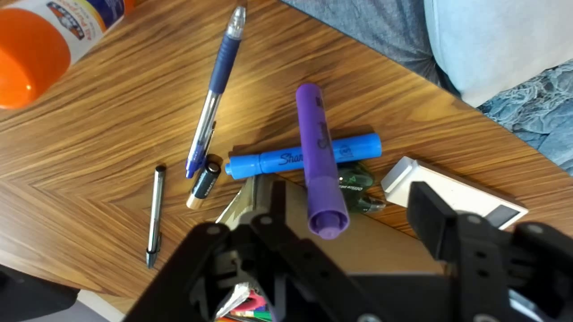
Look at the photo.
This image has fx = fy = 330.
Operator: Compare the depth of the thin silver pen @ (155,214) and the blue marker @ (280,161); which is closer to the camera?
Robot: That's the blue marker.
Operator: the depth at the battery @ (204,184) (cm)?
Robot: Roughly 26.4 cm.
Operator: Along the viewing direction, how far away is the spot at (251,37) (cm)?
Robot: The spot at (251,37) sits about 20.0 cm away.
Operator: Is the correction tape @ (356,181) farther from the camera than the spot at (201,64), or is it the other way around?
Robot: The correction tape @ (356,181) is the farther one.
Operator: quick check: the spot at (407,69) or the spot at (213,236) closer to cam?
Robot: That's the spot at (213,236).
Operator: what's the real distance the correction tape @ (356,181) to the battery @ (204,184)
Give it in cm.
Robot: The distance is about 12.1 cm.
